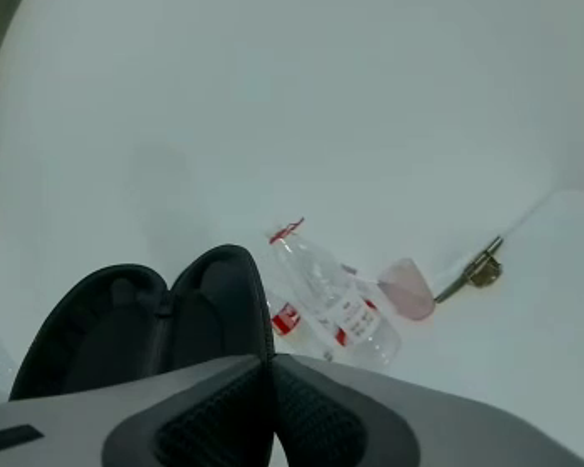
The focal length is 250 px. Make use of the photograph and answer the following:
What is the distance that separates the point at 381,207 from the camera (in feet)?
1.51

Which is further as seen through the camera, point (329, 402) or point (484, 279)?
point (484, 279)

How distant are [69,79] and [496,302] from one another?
3.962 ft

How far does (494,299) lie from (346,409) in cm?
41.4

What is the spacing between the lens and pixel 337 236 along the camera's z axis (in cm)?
48.9

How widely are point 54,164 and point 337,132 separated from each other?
91.8 cm

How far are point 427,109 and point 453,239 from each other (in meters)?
0.25

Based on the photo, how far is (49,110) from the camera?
59.3 cm

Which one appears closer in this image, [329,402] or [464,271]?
[329,402]

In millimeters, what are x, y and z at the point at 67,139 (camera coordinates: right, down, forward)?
(-710, -303, 596)

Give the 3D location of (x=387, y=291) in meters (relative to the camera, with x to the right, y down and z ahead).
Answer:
(0.174, 0.104, 0.438)

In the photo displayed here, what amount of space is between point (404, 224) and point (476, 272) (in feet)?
0.51

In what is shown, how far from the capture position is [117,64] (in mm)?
504

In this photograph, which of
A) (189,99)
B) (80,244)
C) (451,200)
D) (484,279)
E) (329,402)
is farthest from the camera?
(80,244)

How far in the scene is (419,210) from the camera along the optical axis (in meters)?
0.45

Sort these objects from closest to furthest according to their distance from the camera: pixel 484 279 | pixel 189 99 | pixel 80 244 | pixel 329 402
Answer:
pixel 329 402, pixel 484 279, pixel 189 99, pixel 80 244

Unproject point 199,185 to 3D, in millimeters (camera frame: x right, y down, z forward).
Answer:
(-206, -107, 531)

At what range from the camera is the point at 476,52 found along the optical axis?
1.155 ft

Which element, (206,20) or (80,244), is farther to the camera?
(80,244)

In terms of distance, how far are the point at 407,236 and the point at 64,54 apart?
45.10 inches

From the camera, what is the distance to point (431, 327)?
40.0 cm

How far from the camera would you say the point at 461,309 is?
379mm

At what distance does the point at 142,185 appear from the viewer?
0.56 meters
